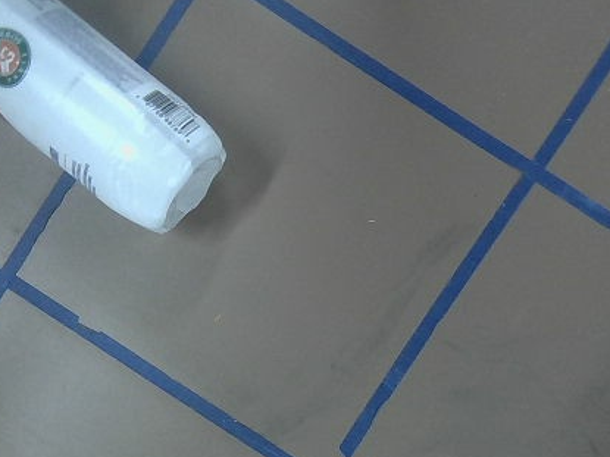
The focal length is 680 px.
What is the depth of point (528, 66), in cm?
42.6
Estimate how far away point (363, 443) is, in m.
0.439
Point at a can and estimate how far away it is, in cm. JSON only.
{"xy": [80, 99], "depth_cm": 36.3}
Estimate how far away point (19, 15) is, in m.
0.363
